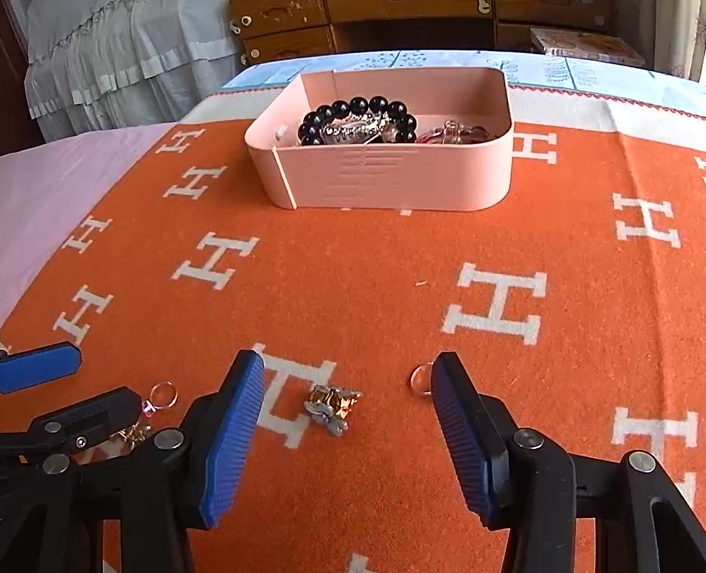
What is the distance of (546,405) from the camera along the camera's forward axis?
151 millimetres

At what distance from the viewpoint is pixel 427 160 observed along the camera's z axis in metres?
0.213

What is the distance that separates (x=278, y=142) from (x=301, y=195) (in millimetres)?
69

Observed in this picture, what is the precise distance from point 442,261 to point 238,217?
149 millimetres

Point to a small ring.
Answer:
(421, 377)

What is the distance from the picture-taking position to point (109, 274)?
0.874 ft

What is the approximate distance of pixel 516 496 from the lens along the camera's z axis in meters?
0.063

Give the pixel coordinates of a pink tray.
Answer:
[382, 181]

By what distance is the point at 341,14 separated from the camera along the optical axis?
39.32 inches

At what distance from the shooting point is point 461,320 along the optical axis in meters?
0.187

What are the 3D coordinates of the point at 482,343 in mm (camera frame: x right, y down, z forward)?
(60, 27, 177)

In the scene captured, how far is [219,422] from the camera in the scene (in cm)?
8.1

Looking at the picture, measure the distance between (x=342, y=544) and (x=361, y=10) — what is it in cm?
123.8

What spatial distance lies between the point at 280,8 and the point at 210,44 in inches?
12.26

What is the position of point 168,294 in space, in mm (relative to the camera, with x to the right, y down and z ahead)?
(-118, 7, 239)

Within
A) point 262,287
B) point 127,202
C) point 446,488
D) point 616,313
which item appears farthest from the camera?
point 127,202

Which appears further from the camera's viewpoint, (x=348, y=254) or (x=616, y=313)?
(x=348, y=254)

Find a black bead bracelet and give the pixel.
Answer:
(356, 114)

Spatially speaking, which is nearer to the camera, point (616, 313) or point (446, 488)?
point (446, 488)

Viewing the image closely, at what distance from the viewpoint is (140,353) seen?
211 millimetres
